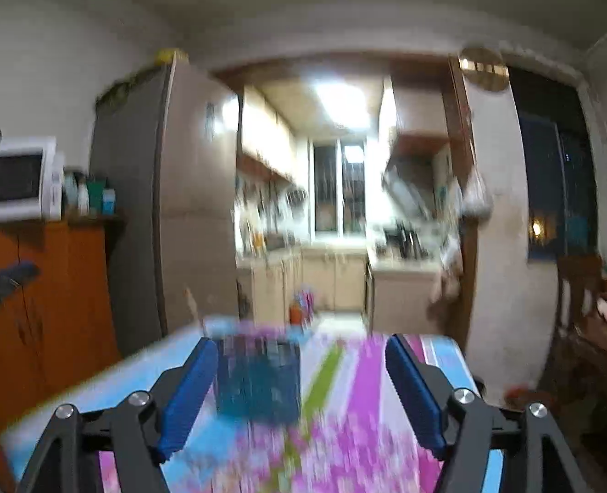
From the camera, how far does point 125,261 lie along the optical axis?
3.411 ft

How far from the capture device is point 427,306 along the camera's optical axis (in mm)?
1678

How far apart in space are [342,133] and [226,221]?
274.3 centimetres

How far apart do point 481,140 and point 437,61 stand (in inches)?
22.15

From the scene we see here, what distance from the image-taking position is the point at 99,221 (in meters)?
0.901

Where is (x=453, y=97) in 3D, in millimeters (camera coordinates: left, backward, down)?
(-903, -1359, -923)

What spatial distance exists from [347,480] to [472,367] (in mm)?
1510

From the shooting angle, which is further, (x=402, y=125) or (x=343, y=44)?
(x=402, y=125)

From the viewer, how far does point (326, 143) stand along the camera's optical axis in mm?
3722

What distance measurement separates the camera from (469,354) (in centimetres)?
135.7

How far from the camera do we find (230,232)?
4.796 feet

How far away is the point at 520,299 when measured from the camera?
1279mm

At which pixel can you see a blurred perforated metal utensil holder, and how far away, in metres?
(258, 382), 0.370 metres

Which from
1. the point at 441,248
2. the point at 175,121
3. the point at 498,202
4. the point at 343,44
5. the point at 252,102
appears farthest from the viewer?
the point at 252,102

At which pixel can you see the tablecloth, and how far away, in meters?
(346,448), 0.333 meters

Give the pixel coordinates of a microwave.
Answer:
(9, 180)

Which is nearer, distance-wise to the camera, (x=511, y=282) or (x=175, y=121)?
(x=175, y=121)

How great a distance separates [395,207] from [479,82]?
2.294m

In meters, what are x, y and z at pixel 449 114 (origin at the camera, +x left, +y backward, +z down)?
(-0.930, -1.497, -0.871)

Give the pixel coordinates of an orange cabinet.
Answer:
[25, 297]

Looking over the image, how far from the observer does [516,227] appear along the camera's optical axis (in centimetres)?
126.8
